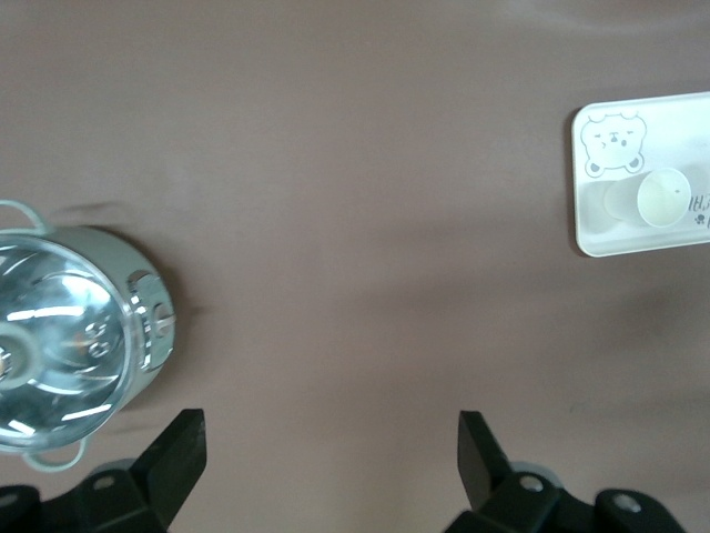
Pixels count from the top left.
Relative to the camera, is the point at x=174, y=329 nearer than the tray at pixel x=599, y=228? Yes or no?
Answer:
Yes
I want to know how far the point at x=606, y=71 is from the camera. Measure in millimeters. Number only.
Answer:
616
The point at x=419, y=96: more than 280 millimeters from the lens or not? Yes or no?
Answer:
Yes
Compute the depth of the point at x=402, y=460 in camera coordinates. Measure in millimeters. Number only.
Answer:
665
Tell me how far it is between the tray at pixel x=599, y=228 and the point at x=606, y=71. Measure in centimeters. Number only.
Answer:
22.5
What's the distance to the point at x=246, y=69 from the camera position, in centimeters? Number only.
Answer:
56.9
